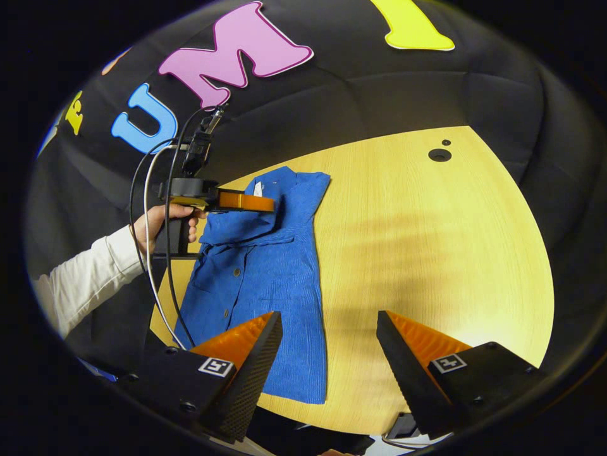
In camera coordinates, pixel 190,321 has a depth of 17.3 in.
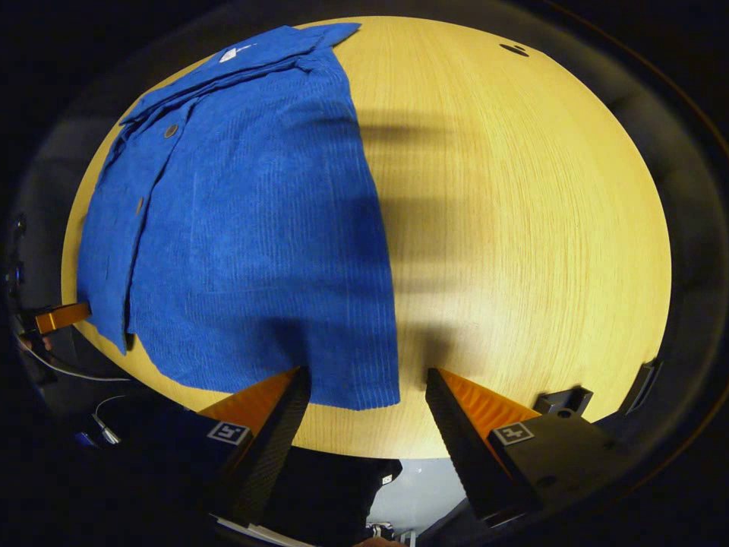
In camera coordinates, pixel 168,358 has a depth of 6.0 in.
